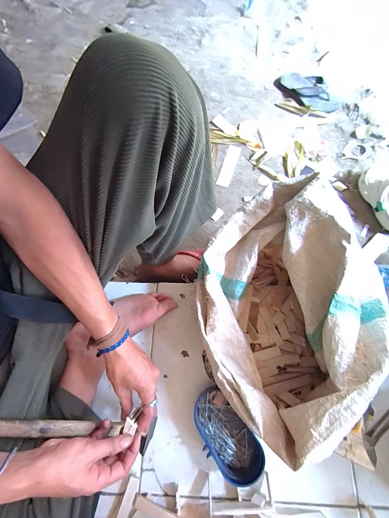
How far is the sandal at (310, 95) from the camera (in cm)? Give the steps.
Edges: (291, 72), (334, 112)
Real span ≈ 23.4 cm
Span in the image = √((334 − 291)² + (112 − 72)²) = 59 px
Focal length ≈ 230 px
Distance from the camera = focal length × real span ÷ span in the image = 230 × 23.4 ÷ 59 = 91.2 cm
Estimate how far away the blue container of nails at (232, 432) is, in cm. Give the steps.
Edges: (200, 394), (256, 482)
Real span ≈ 19.8 cm
Span in the image = √((256 − 200)² + (482 − 394)²) = 104 px
Distance from the camera = focal length × real span ÷ span in the image = 230 × 19.8 ÷ 104 = 43.8 cm
